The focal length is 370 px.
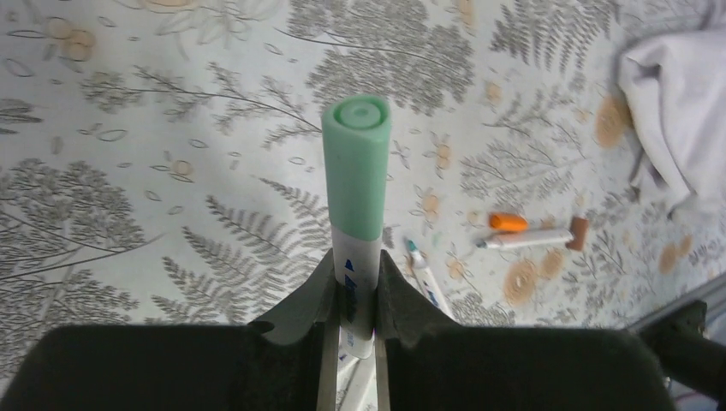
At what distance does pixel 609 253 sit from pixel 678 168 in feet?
0.357

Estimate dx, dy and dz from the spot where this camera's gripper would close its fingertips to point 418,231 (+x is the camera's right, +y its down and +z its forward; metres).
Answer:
(0.040, -0.004, 0.107)

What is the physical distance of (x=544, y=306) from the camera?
341 millimetres

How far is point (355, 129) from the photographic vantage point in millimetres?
69

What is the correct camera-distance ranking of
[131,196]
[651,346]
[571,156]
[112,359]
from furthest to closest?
[651,346] > [571,156] > [131,196] > [112,359]

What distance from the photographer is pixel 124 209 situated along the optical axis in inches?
6.81

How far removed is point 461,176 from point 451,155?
0.018m

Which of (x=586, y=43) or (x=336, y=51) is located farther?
(x=586, y=43)

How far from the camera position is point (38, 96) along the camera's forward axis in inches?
5.97

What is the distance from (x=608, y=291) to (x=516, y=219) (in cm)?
19.0

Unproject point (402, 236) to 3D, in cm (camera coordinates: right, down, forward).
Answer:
(2.6, 1.9, 25.1)

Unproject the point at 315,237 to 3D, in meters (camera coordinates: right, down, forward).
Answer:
(-0.029, 0.017, 0.221)

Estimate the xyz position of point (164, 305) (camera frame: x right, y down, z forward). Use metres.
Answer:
(-0.103, 0.050, 0.189)

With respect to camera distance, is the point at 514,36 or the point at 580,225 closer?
the point at 514,36

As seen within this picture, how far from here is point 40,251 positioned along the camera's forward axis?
16.1cm

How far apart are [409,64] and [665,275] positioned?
43.5cm

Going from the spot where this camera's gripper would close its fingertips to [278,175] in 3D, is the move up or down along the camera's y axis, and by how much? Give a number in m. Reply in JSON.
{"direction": "up", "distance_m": 0.038}

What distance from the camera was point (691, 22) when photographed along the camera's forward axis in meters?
0.370

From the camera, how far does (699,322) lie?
49.2 cm

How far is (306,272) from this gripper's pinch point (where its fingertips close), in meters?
0.082

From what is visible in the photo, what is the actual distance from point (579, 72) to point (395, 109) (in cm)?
18.5

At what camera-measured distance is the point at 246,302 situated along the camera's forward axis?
20.9cm

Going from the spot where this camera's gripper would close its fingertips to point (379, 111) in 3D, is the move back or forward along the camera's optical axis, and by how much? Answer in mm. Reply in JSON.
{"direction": "back", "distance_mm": 77}

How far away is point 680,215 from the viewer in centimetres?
41.0

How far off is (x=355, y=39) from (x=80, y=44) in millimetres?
131

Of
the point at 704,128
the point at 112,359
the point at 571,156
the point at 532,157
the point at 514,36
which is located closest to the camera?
the point at 112,359

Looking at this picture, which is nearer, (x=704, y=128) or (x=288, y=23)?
(x=288, y=23)
